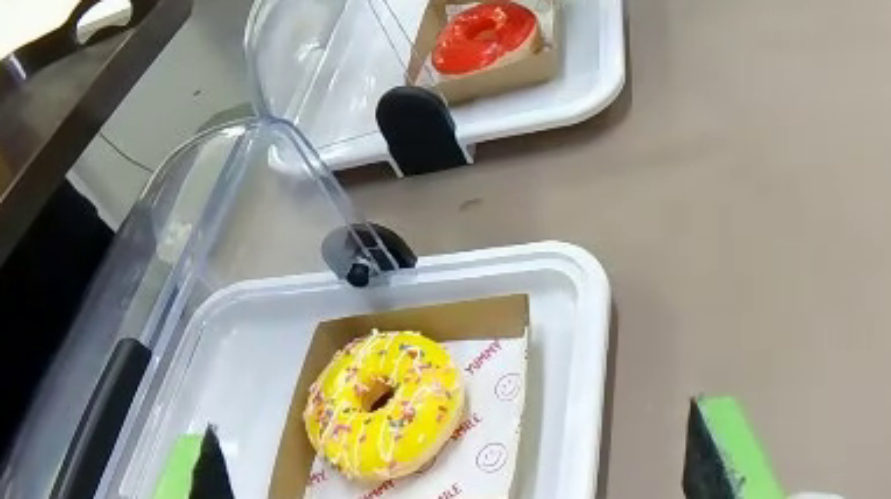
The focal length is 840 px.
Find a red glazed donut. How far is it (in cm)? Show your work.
Position in the image: (486, 33)
Edge pixels: (432, 60), (530, 11)
Apparent size = √((530 − 432)² + (60 − 11)²) = 110 px
Actual size ≈ 9.0 cm
Distance from the camera = focal length × actual size ÷ apparent size = 840 × 9.0 ÷ 110 = 68.7 cm
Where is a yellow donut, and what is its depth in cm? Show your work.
Position in the image: (386, 397)
Edge pixels: (328, 461), (442, 347)
Apparent size = √((442 − 328)² + (461 − 347)²) = 161 px
Actual size ≈ 9.1 cm
Distance from the camera = focal length × actual size ÷ apparent size = 840 × 9.1 ÷ 161 = 47.5 cm
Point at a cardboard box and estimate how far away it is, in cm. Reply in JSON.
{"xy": [486, 455], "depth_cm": 43.7}
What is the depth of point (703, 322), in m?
0.46
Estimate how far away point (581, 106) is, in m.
0.59
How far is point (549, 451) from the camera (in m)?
0.42
